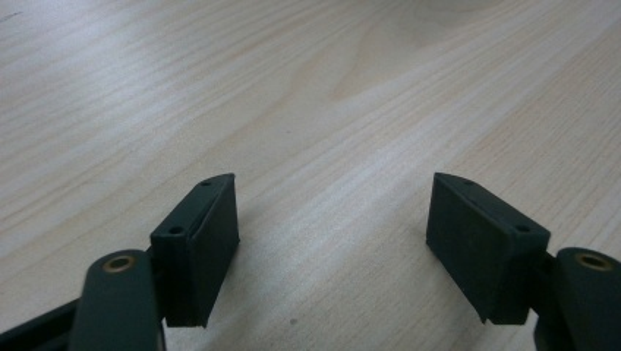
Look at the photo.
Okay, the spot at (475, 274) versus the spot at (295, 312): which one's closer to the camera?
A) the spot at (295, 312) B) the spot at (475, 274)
B) the spot at (475, 274)
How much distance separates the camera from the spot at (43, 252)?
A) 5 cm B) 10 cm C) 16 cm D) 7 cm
B) 10 cm
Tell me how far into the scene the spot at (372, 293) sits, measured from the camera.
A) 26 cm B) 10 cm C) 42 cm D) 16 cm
B) 10 cm
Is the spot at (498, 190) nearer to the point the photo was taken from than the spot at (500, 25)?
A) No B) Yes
B) Yes
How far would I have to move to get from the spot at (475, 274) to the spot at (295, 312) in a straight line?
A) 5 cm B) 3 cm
A) 5 cm
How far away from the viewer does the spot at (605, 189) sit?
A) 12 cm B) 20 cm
A) 12 cm
